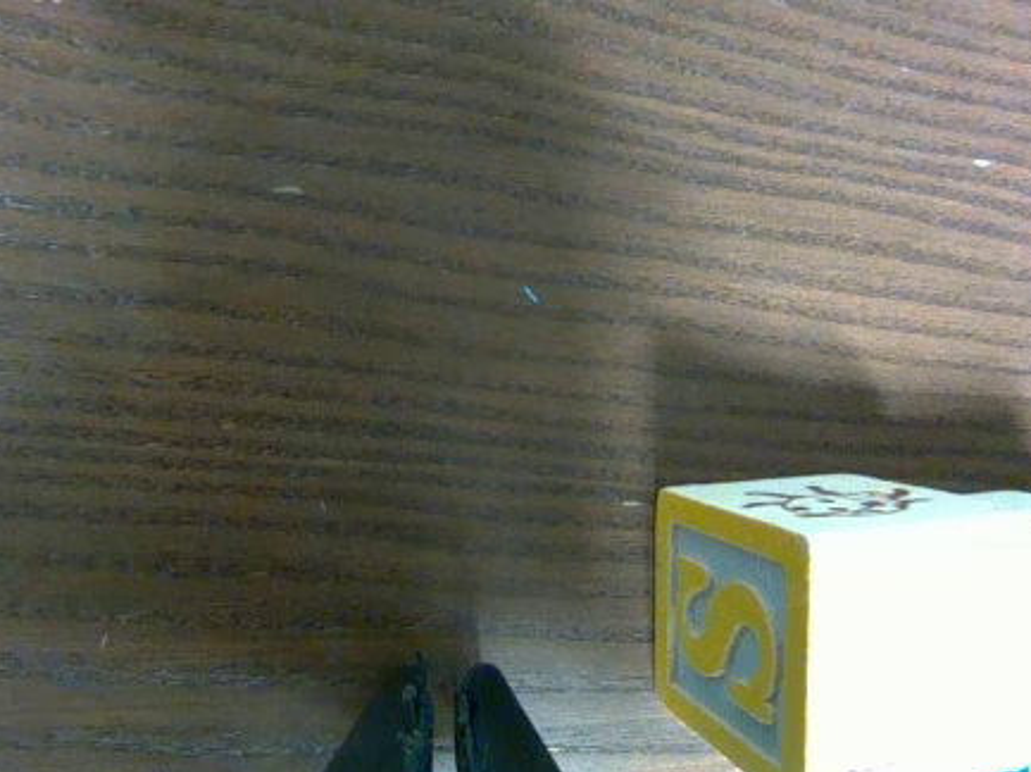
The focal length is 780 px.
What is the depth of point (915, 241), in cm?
11.1
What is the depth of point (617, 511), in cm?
10.2
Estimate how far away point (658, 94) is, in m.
0.10
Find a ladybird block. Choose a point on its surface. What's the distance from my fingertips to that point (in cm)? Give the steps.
Where the fingertips would meet: at (437, 704), depth ≈ 9.5 cm
Ladybird block: at (832, 594), depth ≈ 7.4 cm
Ahead = object depth − fingertip depth = 7.4 − 9.5 = -2.1 cm
Right of the fingertips ≈ 3.8 cm
Down from the fingertips ≈ -1.8 cm
Straight-line distance = √(ahead² + right² + down²) = √((-2.1)² + 3.8² + (-1.8)²) = 4.7 cm
